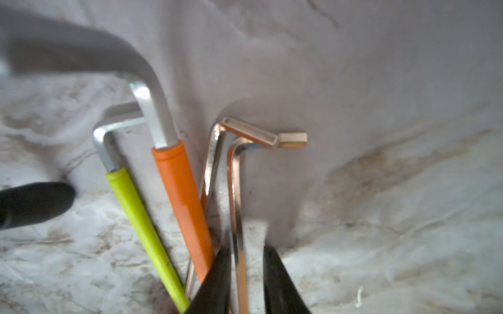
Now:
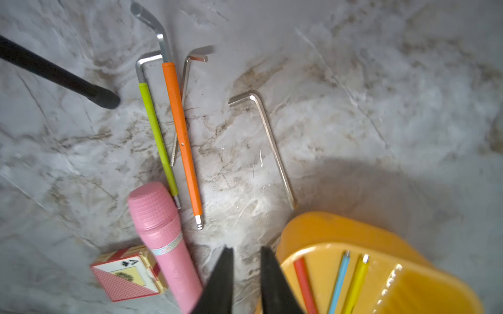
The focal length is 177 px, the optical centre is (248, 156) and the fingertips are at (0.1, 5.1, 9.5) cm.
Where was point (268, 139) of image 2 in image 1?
[384, 273]
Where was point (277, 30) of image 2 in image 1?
out of view
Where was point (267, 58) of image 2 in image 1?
[428, 129]
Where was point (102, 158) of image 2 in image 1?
[64, 268]
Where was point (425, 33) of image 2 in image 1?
out of view
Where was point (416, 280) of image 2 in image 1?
out of view
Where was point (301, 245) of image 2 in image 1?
out of view
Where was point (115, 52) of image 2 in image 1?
[43, 102]
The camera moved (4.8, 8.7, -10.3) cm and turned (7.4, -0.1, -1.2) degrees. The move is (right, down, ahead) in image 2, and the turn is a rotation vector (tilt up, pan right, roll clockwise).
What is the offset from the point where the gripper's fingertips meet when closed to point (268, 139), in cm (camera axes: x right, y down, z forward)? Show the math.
In image 1: (384, 273)
Lens distortion: small
Without the rotation = (384, 273) rotated by (-7.4, 0.1, 1.2) degrees = (396, 313)
Parallax in y = 313 - 139 = 174 px
Pixels from centre = 313 - 156 = 157 px
Depth = (focal length * move down - pixels from centre * move ahead) / parallax = (177 * 8.7 - 157 * (-10.3)) / 174 = (1539.9 - (-1617.1)) / 174 = 3157 / 174 = 18.1 cm
Right of the camera ~ 2.1 cm
Down from the camera ~ -1.6 cm
From the fingertips = (right, down, depth) - fingertips = (2.1, -1.6, 18.1) - (0.1, 5.1, 9.5) = (2.0, -6.7, 8.6) cm
Would closing now pinch that exact spot? no
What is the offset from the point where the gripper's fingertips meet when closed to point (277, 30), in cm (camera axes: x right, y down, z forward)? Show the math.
In image 1: out of view, so can't triangulate
Estimated depth ~ 16.1 cm
Right of the camera ~ 2.7 cm
Down from the camera ~ -10.7 cm
From the fingertips = (right, down, depth) - fingertips = (2.7, -10.7, 16.1) - (0.1, 5.1, 9.5) = (2.6, -15.8, 6.6) cm
Would closing now pinch that exact spot? no
